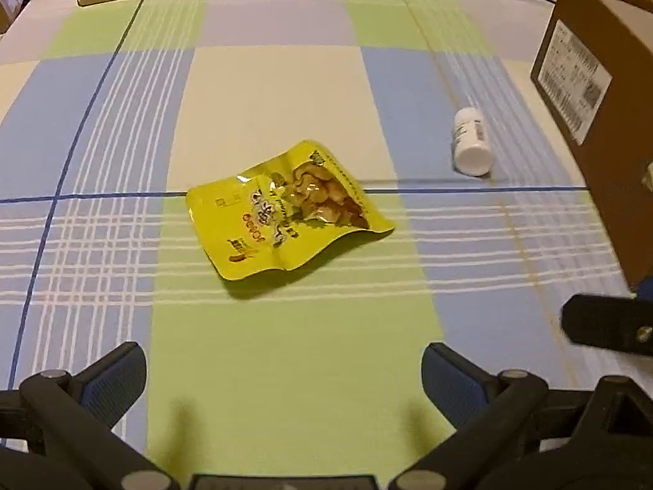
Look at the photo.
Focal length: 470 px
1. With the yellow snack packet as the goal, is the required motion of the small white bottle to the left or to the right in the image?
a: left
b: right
a
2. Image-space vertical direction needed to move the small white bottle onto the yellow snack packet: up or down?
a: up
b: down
b
